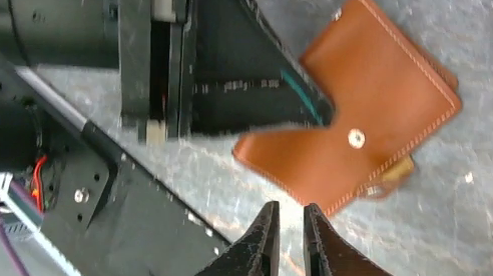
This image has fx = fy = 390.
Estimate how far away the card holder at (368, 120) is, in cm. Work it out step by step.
True size ≈ 10.6 cm
Edges: (291, 196), (413, 41)
Size in the image = sqrt((413 - 291)^2 + (196 - 41)^2) = 197 px
Depth = focal length * true size / size in the image = 390 * 10.6 / 197 = 21.0 cm
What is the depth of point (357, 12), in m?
0.18
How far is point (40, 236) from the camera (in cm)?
34.8
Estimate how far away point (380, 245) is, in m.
0.23
